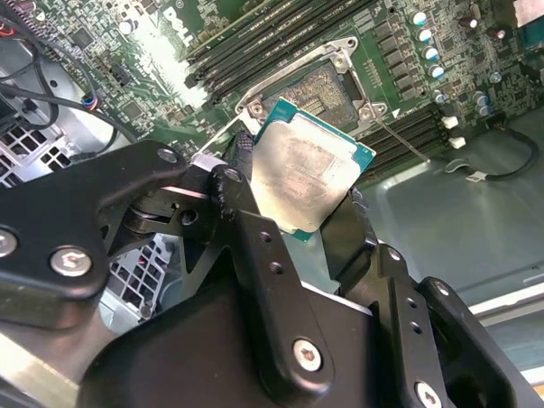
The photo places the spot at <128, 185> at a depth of 86 millimetres.
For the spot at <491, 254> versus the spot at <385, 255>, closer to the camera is the spot at <385, 255>.
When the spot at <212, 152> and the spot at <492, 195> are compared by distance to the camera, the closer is the spot at <492, 195>.
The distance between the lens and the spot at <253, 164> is 147 millimetres.
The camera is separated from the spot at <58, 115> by 275 millimetres.
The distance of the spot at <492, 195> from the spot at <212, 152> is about 214 millimetres.
